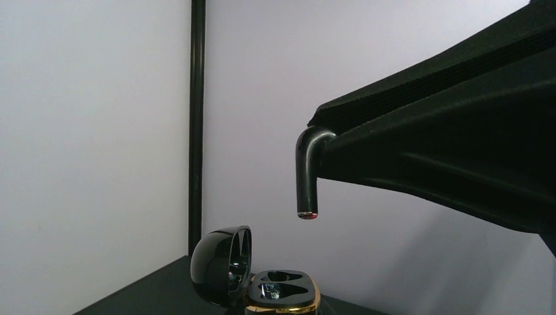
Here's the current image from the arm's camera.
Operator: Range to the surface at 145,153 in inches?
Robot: 27.5in.
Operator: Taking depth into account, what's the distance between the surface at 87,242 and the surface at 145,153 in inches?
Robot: 9.0in.
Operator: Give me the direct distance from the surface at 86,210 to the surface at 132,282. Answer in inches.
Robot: 9.1in.
